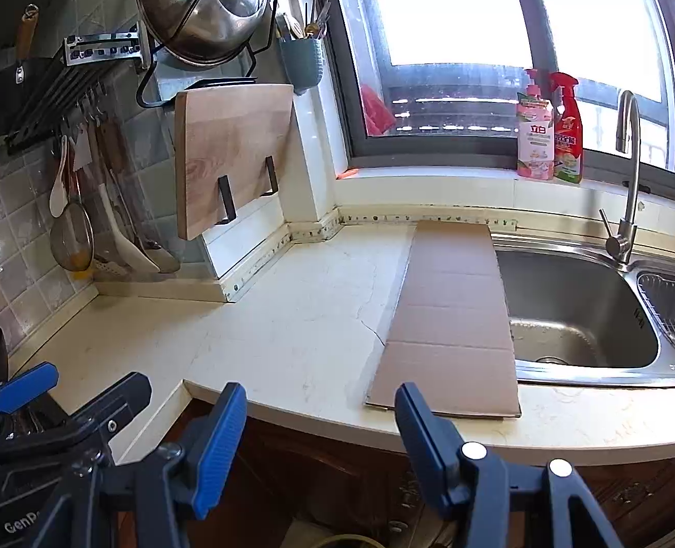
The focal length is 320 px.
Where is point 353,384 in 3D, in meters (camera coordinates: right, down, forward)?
(0.019, 0.124, 0.341)

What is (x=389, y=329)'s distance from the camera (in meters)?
0.415

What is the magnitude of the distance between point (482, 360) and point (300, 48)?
62.3 centimetres

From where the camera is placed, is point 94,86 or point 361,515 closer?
point 94,86

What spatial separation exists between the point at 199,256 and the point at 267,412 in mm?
315

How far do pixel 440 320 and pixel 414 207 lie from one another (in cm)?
38.9

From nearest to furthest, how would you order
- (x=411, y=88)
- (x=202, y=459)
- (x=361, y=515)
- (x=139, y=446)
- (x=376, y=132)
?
(x=202, y=459), (x=139, y=446), (x=361, y=515), (x=411, y=88), (x=376, y=132)

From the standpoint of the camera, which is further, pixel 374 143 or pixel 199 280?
pixel 374 143

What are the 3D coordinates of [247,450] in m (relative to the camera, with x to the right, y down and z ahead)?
(-0.163, 0.318, 0.492)

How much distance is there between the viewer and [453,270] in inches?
19.94

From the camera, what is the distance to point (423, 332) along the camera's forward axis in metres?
0.386

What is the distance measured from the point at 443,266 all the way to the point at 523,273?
0.771 ft

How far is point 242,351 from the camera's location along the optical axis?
41.8cm

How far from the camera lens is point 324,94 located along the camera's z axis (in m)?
0.684

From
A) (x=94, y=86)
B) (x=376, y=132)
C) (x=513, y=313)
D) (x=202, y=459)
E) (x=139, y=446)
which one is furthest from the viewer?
(x=376, y=132)

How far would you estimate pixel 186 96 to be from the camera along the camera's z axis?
12.34 inches

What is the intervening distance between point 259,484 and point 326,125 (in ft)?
2.811

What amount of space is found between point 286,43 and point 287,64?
0.049 meters

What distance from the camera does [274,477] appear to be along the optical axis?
534 millimetres

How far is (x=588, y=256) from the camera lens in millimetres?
515

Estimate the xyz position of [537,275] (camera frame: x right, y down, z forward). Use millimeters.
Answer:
(436, -7, 589)

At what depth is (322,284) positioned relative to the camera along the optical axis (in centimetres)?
54.2

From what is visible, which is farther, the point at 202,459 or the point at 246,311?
the point at 246,311
